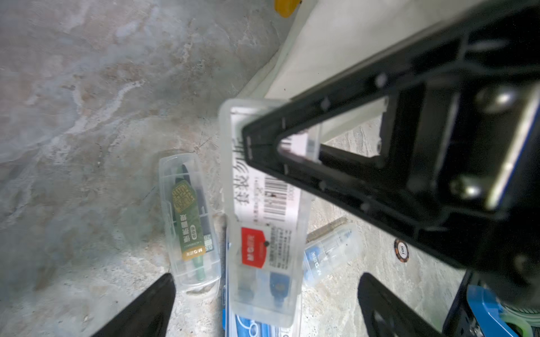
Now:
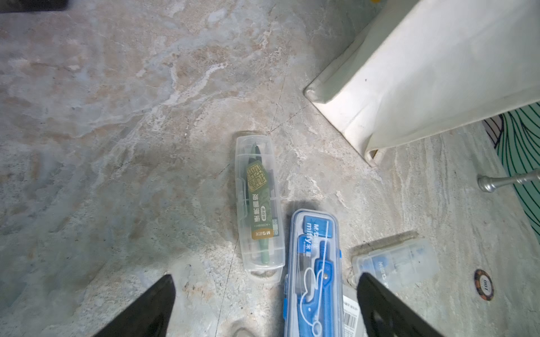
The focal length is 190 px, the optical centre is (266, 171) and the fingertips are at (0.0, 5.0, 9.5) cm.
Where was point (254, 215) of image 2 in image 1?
[183, 236]
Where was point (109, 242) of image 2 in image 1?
[6, 301]
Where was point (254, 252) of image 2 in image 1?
[189, 272]
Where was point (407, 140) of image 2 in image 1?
[331, 137]
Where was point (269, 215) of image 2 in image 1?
[200, 233]
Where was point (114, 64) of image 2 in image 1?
out of view
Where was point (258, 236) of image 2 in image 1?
[190, 256]
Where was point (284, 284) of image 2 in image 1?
[222, 295]
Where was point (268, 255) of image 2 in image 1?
[204, 271]
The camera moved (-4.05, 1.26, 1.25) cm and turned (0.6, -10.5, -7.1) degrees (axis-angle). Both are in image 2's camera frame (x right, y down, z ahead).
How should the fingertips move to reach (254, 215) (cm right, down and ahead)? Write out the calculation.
Same point in image 1: (183, 236)
Lens distortion: small
Corrected for the turn = (183, 236) rotated by (-0.6, 10.5, 7.1) degrees = (215, 226)
Disparity in x = 215 − 254 = -39 px
Pixels from centre = 215 − 266 = -51 px
Depth = (focal length × move right − pixels from centre × move ahead) / disparity = (190 × (-4.05) − (-51) × 1.25) / (-39) = (-769.5 − (-63.75)) / (-39) = -705.75 / (-39) = 18.1 cm
Right of the camera ≈ -1.1 cm
Down from the camera ≈ 3.9 cm
Offset = (right, down, depth) − fingertips = (-1.1, 3.9, 18.1) − (0.0, 5.0, 9.5) = (-1.1, -1.1, 8.6) cm
Between the fingers? no
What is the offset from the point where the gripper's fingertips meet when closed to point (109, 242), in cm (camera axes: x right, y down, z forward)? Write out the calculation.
Same point in image 1: (6, 301)
Lens distortion: small
Corrected for the turn = (6, 301) rotated by (-0.6, 10.5, 7.1) degrees = (75, 253)
Disparity in x = 75 − 109 = -34 px
Pixels from centre = 75 − 266 = -191 px
Depth = (focal length × move right − pixels from centre × move ahead) / disparity = (190 × (-4.05) − (-191) × 1.25) / (-34) = (-769.5 − (-238.75)) / (-34) = -530.75 / (-34) = 15.6 cm
Right of the camera ≈ -13.0 cm
Down from the camera ≈ 5.4 cm
Offset = (right, down, depth) − fingertips = (-13.0, 5.4, 15.6) − (0.0, 5.0, 9.5) = (-13.0, 0.4, 6.1) cm
Between the fingers? no
